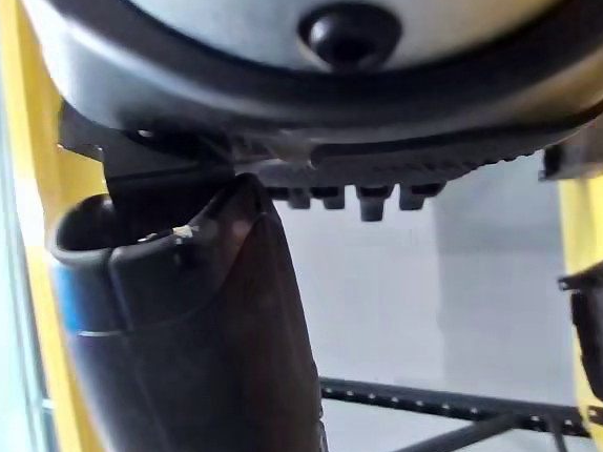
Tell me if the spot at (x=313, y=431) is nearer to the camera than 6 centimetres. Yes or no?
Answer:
no
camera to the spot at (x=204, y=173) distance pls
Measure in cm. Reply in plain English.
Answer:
In this image, the depth of the spot at (x=204, y=173) is roughly 6.3 centimetres.
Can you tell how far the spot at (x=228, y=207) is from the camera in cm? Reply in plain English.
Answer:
From the lens, the spot at (x=228, y=207) is about 6.2 centimetres away.
